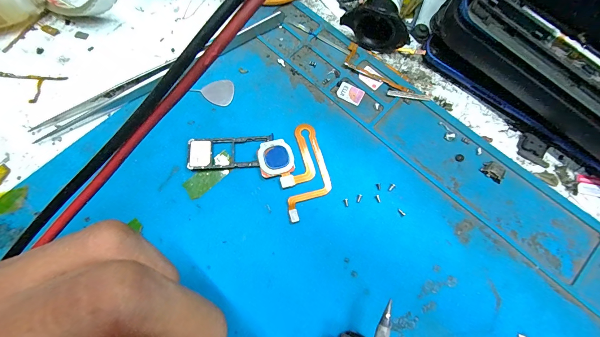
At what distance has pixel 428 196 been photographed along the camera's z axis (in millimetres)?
125

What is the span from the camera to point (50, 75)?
0.146 meters

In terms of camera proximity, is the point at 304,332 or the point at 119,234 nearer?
the point at 119,234

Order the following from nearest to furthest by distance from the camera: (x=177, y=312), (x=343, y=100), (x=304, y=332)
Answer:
(x=177, y=312) < (x=304, y=332) < (x=343, y=100)

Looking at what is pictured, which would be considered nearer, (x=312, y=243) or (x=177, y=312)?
(x=177, y=312)

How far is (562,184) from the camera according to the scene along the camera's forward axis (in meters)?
0.128

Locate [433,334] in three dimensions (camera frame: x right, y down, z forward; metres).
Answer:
(0.051, 0.063, 0.109)

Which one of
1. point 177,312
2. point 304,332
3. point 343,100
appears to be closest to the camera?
point 177,312

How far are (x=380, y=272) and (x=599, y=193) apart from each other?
0.342 feet

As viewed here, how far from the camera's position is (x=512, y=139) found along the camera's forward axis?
0.444 feet

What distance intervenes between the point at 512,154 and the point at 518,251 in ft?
0.146

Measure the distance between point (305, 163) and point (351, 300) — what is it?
0.195ft

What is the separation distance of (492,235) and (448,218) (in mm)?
18

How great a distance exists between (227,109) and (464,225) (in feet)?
0.390

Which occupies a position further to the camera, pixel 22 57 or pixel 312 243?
pixel 22 57

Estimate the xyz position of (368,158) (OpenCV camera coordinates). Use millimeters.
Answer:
(31, -5, 131)

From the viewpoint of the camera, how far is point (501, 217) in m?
0.122

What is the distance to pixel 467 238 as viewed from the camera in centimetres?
11.9

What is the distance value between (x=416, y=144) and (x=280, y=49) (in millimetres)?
84

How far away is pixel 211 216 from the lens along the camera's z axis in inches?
4.86

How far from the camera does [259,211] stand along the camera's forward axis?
0.124 metres

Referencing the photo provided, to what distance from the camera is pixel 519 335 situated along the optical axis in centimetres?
10.9

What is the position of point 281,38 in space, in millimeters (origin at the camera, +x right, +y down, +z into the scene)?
(-10, -69, 152)
